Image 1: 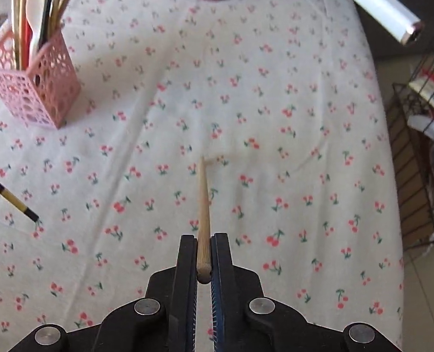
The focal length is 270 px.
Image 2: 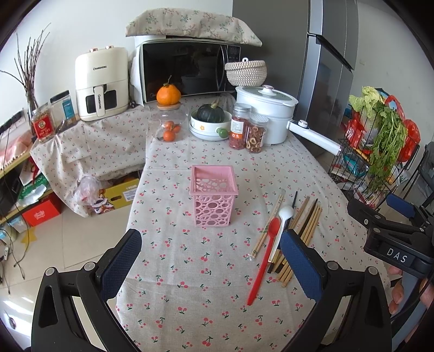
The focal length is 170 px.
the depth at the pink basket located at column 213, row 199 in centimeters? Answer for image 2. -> About 27.5 cm from the camera.
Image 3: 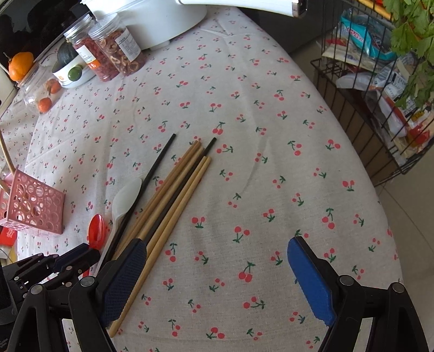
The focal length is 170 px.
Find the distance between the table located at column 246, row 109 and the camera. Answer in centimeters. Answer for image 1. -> About 36.5 cm from the camera.
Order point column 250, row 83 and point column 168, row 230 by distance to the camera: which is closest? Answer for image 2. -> I'd say point column 168, row 230.
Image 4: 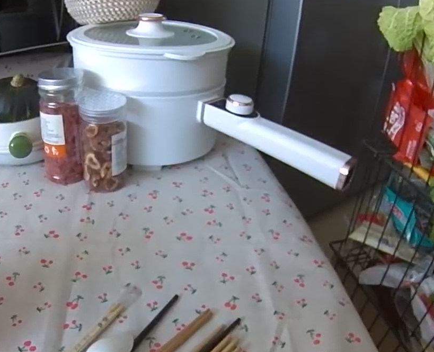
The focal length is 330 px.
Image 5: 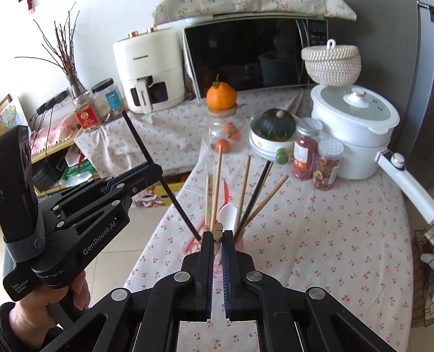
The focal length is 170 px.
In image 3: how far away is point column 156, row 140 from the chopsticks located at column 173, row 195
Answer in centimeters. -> roughly 8.1 cm
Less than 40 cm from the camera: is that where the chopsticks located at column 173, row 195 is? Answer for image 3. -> yep
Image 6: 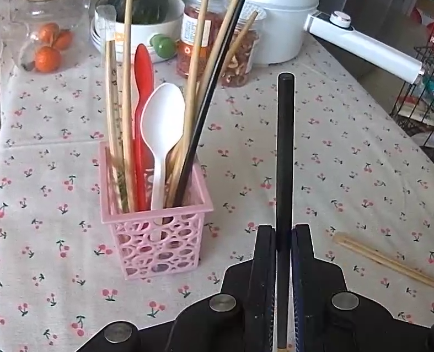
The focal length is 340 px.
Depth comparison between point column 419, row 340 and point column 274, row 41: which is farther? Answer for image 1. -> Point column 419, row 340 is farther.
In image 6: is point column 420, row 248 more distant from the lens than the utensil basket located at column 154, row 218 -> yep
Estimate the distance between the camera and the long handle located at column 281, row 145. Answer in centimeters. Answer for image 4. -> The long handle located at column 281, row 145 sits about 47.1 cm away.
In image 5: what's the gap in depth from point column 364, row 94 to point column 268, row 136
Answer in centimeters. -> That's about 16.0 cm.
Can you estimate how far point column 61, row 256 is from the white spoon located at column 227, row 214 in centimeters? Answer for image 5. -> It's about 23.3 cm.
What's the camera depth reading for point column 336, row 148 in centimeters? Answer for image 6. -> Around 45.1 cm.
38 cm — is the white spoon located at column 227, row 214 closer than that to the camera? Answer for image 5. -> yep
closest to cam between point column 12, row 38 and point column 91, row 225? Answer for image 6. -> Should be point column 91, row 225.
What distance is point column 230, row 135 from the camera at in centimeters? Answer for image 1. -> 34.8 cm, roughly.
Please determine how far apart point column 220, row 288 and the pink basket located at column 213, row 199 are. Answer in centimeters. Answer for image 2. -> It comes to 15.2 cm.
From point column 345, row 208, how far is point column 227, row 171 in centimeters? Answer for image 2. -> It comes to 36.7 cm.
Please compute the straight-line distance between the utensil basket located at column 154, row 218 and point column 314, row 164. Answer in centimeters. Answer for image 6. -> About 26.3 cm, straight-line.
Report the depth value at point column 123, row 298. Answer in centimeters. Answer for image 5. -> Point column 123, row 298 sits about 6.3 cm away.
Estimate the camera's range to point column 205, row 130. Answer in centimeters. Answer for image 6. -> Somewhere near 43.7 cm.
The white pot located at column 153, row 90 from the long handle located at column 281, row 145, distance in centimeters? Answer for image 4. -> That's roughly 17.2 cm.
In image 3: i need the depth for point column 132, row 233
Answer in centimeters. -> The camera is 19.8 cm from point column 132, row 233.
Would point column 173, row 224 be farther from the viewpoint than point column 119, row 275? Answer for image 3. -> yep
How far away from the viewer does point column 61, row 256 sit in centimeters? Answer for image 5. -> 8.8 cm from the camera.
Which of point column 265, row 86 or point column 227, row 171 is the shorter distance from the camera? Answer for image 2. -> Point column 227, row 171 sits closer.
